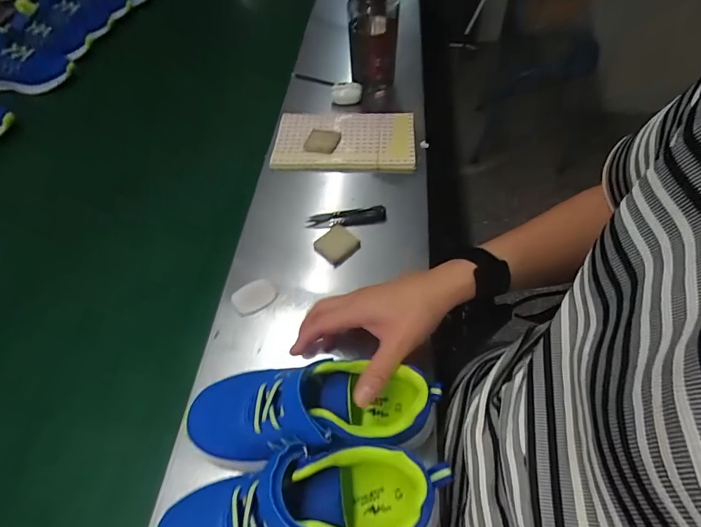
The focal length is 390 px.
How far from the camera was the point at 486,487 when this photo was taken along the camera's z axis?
1.013 ft

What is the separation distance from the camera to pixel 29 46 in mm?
773

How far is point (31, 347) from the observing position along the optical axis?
0.399 meters

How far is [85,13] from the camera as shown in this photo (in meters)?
0.901

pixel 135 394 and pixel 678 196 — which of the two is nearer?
pixel 678 196

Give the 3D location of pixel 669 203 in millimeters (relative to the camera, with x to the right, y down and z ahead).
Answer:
(175, -33, 219)

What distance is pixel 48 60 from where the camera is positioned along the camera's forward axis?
772 millimetres

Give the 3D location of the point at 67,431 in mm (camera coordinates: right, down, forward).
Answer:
(-288, 171, 399)

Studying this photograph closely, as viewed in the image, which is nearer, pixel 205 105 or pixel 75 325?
pixel 75 325

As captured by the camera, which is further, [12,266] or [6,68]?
[6,68]

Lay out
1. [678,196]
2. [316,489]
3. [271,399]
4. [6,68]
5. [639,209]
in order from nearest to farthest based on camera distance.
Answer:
[678,196] → [639,209] → [316,489] → [271,399] → [6,68]

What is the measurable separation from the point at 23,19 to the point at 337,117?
76.3 centimetres

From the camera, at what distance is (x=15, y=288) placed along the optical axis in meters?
0.397

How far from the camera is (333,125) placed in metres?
0.615

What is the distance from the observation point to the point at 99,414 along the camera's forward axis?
1.354ft

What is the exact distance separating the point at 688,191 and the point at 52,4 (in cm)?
122.3

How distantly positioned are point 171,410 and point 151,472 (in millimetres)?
63

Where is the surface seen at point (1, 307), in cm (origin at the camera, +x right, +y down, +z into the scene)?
(-35.4, 4.4, 39.5)

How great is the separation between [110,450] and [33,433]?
2.85 inches

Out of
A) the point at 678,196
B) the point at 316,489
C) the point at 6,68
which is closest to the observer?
the point at 678,196

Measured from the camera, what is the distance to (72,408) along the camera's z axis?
1.327 feet

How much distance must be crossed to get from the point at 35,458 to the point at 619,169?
60.3 cm

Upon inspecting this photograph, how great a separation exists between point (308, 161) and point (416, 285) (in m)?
0.303
